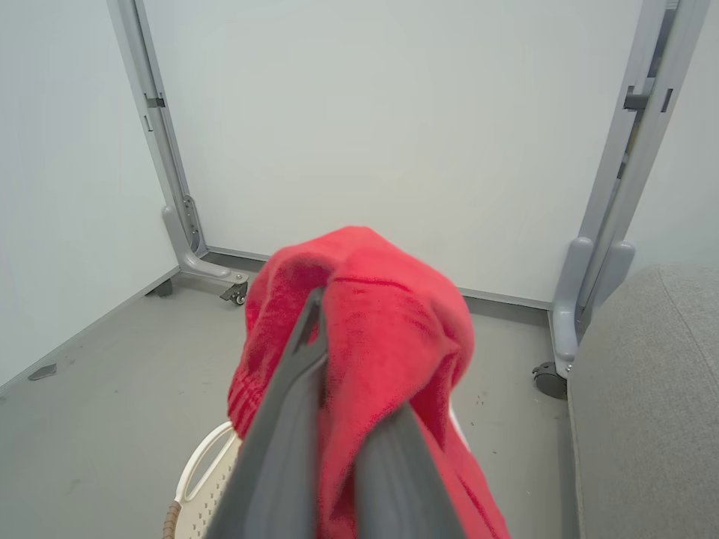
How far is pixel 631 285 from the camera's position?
0.488 metres

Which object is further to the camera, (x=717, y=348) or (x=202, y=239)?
(x=202, y=239)

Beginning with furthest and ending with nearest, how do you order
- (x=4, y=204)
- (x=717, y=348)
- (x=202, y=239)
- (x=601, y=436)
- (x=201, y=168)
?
1. (x=202, y=239)
2. (x=201, y=168)
3. (x=4, y=204)
4. (x=601, y=436)
5. (x=717, y=348)

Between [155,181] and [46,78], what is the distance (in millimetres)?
296

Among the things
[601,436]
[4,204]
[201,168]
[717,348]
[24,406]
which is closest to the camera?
[717,348]

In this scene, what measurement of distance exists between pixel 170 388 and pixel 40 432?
0.245 metres

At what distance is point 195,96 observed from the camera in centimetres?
84.4

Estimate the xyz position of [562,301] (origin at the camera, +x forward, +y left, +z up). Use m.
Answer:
(0.792, -0.411, -0.065)

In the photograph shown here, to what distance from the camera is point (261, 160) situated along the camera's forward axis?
87.4 cm

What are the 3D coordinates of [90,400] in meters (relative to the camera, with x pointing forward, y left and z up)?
(0.689, 0.548, -0.269)

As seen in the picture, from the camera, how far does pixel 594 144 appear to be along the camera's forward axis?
26.00 inches

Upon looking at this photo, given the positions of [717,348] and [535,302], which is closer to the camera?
[717,348]

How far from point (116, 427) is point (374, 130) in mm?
768

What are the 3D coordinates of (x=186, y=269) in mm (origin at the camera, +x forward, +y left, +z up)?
(956, 473, 0)

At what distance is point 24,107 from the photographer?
0.564m

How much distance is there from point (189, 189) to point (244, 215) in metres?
0.187

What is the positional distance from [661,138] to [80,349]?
4.073 feet

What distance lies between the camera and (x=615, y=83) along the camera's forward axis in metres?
0.612

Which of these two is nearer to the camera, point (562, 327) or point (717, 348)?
point (717, 348)

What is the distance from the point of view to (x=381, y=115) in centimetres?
74.1

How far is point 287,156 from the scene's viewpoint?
0.848m

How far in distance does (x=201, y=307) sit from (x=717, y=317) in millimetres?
963

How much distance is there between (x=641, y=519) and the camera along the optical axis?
1.005ft
